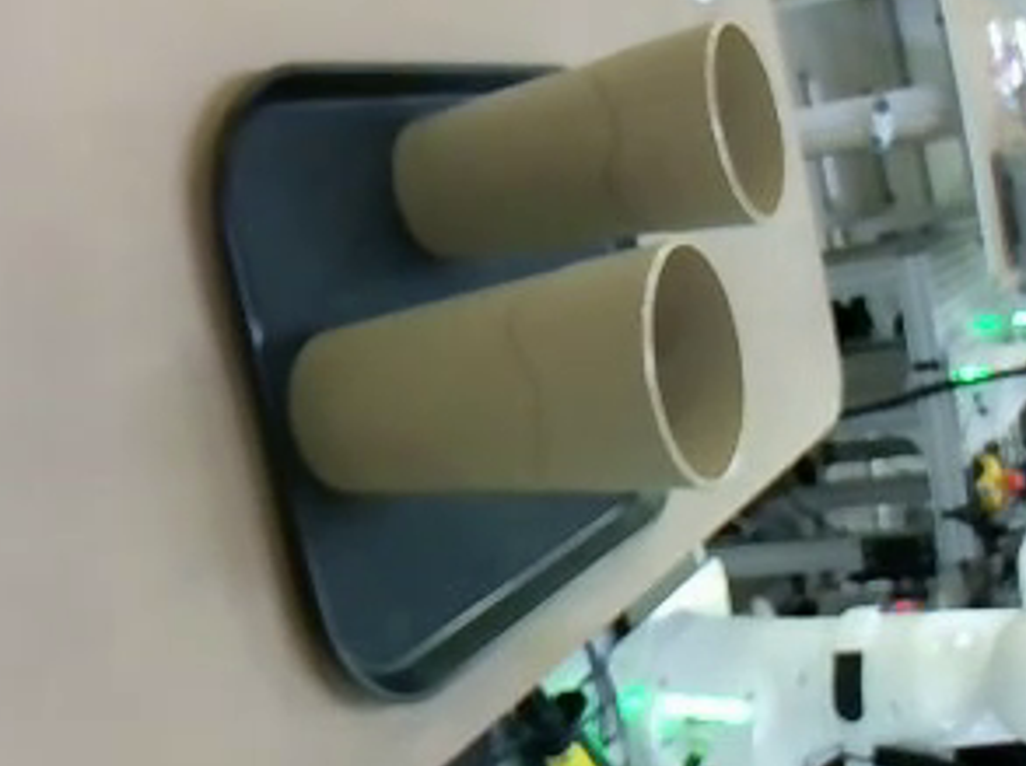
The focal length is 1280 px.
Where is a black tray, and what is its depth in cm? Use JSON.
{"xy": [414, 578], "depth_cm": 54.5}
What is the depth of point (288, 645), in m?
0.47
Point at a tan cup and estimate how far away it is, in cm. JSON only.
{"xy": [579, 379], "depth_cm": 40.6}
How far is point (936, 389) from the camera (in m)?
2.18
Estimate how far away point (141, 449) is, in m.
0.42
